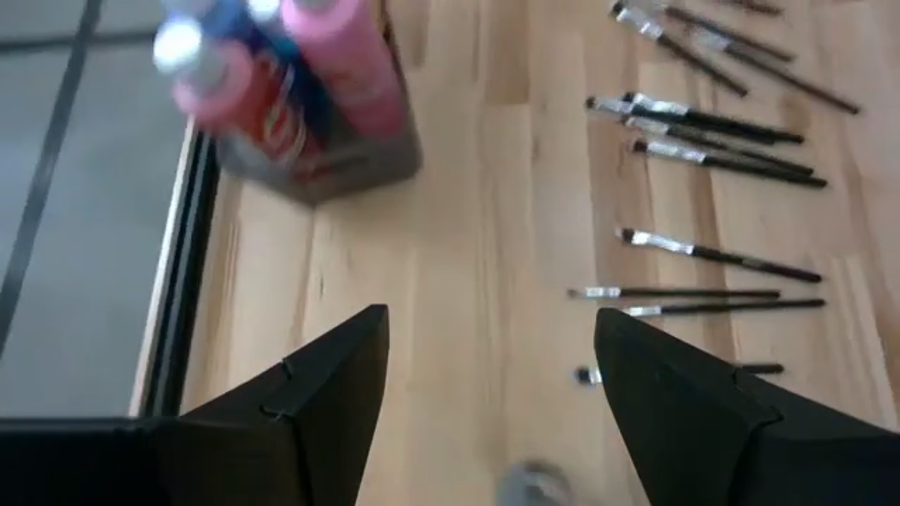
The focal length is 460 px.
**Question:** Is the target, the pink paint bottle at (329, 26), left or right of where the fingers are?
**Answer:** Left, no doubt.

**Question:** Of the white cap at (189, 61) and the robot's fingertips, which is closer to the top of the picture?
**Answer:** The white cap at (189, 61) is closer to the top edge than the robot's fingertips.

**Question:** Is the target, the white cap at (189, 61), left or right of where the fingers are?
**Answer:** Left, no doubt.

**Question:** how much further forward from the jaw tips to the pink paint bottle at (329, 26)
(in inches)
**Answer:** I'd say 7.2 in.

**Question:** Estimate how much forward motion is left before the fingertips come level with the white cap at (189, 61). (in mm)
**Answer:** Around 154 mm to go.

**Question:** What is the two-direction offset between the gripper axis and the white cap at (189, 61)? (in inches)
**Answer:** It's 5.7 in to the left and 2.8 in up.

